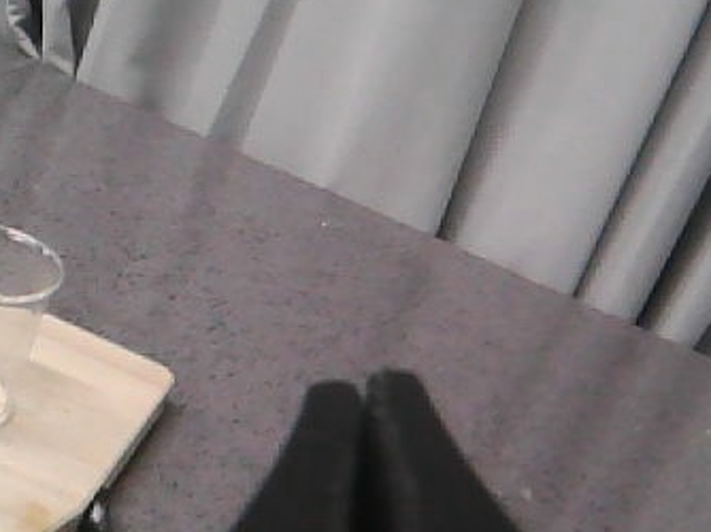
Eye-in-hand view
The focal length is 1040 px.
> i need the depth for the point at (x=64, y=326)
45.3 centimeters
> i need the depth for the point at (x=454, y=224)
78.0 centimeters
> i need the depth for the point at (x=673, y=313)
77.3 centimeters
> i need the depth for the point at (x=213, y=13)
75.7 centimeters
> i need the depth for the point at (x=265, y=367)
52.4 centimeters
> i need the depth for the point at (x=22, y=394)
40.4 centimeters
